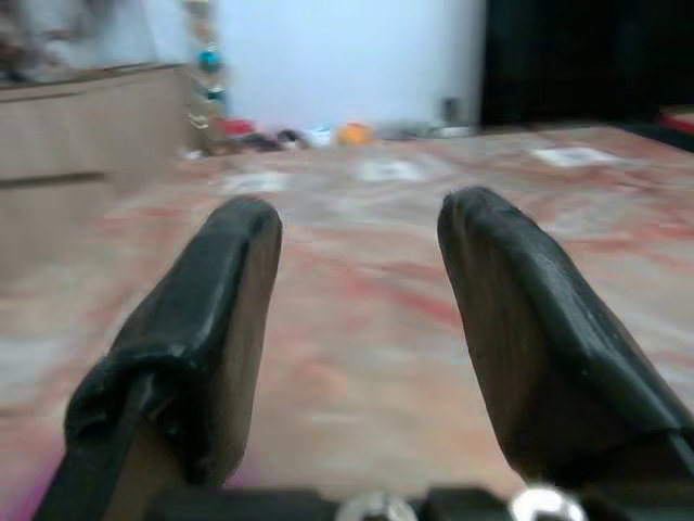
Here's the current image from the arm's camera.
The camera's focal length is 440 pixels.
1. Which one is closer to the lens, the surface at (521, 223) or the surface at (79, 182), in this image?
The surface at (521, 223).
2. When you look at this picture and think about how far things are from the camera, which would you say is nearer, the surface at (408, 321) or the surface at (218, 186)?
The surface at (408, 321).
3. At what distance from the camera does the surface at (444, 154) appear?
Approx. 816 millimetres.
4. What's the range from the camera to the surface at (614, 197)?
Approx. 526 millimetres.
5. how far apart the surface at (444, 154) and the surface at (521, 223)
Approx. 777 millimetres.
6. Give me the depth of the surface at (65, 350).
Approx. 337 millimetres.
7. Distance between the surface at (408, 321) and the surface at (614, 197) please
Approx. 358 millimetres.
